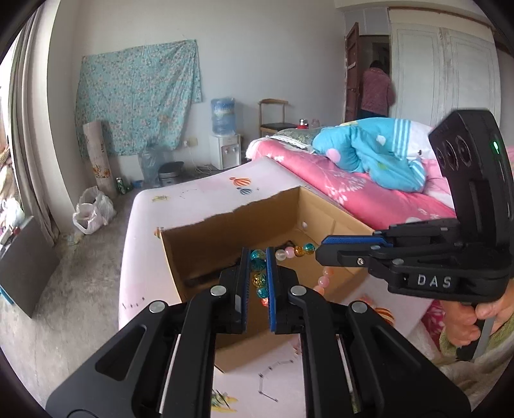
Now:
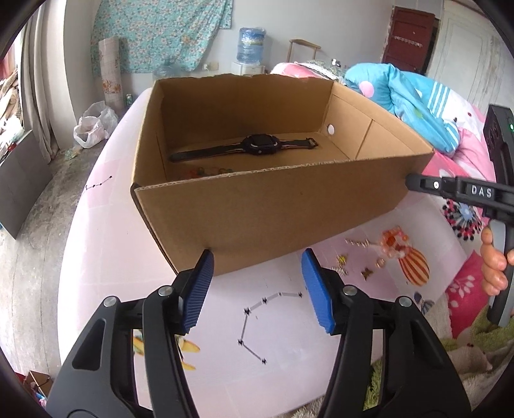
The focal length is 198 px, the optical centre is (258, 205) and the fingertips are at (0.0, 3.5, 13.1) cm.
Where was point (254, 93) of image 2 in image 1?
[238, 222]
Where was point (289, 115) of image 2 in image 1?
[269, 223]
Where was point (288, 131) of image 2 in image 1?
[270, 237]
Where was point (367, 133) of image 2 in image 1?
[333, 229]
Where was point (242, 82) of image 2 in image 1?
[227, 218]
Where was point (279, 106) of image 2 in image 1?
[260, 220]
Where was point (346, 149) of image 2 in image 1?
[318, 239]
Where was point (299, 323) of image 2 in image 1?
[293, 377]
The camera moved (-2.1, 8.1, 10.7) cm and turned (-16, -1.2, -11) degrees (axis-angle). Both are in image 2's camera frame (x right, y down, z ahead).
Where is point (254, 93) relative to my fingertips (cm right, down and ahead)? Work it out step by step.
Same point in image 1: (238, 222)
Lens distortion: too large to triangulate
Depth ≈ 25.1 cm
Right of the camera ≈ -0.6 cm
Down from the camera ≈ -16.0 cm
Offset = (right, down, depth) - fingertips = (-0.6, -16.0, 25.1) - (0.0, 3.5, 13.1) = (-0.6, -19.5, 12.0) cm
Between the fingers? no
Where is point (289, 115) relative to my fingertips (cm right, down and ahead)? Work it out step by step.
Same point in image 1: (269, 223)
Lens distortion: too large to triangulate
Depth ≈ 30.2 cm
Right of the camera ≈ 5.2 cm
Down from the camera ≈ -14.9 cm
Offset = (right, down, depth) - fingertips = (5.2, -14.9, 30.2) - (0.0, 3.5, 13.1) = (5.2, -18.4, 17.1) cm
Between the fingers? no
